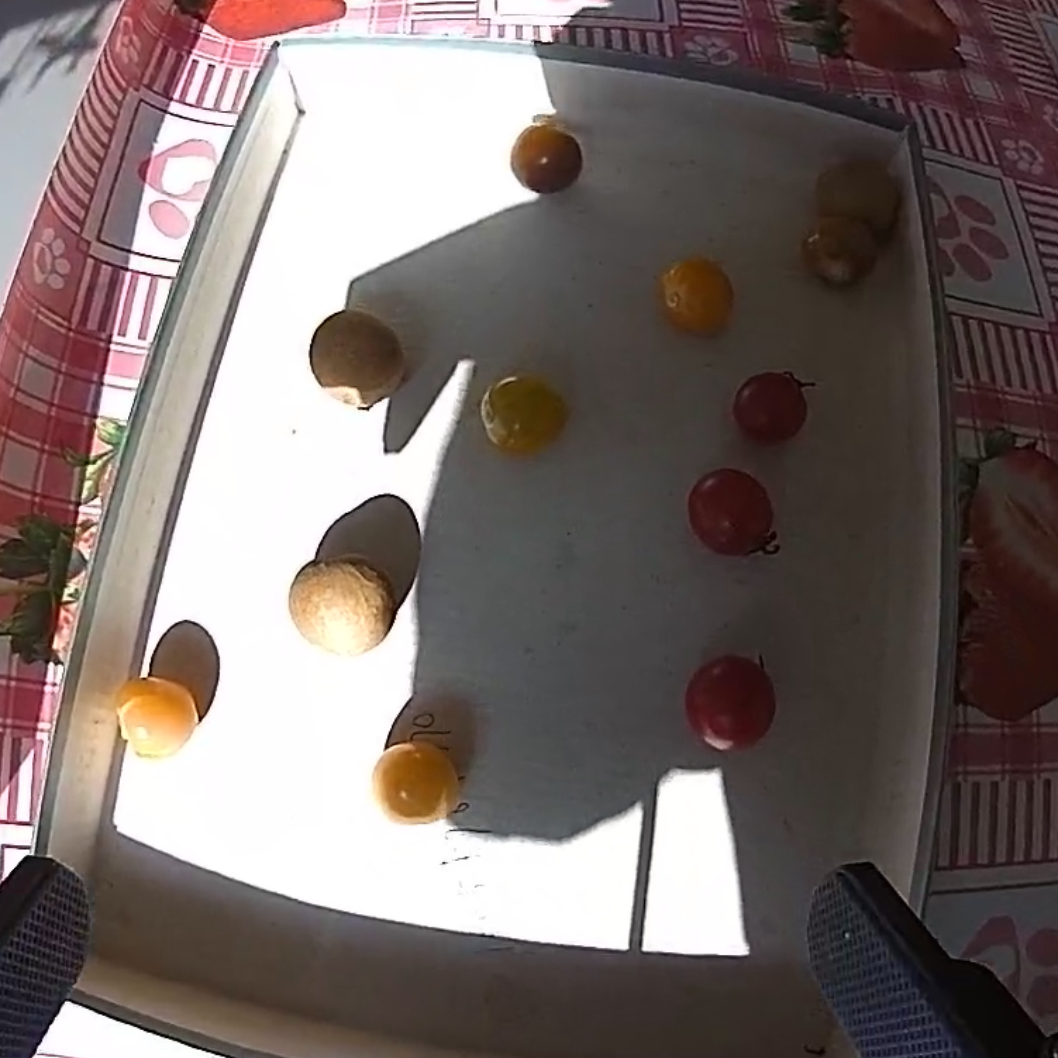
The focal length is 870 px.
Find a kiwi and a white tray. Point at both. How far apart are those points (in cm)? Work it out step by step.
Kiwi: pixel (352, 350), depth ≈ 22.0 cm
White tray: pixel (588, 947), depth ≈ 20.5 cm
Offset in the image plane ≈ 16.4 cm
Depth offset = 22.0 - 20.5 = 1.5 cm
Total distance = √(offset in the image plane² + depth offset²) = √(16.4² + 1.5²) = 16.5 cm
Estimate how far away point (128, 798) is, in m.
0.221
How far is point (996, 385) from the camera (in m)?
0.228
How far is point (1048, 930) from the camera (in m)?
0.195
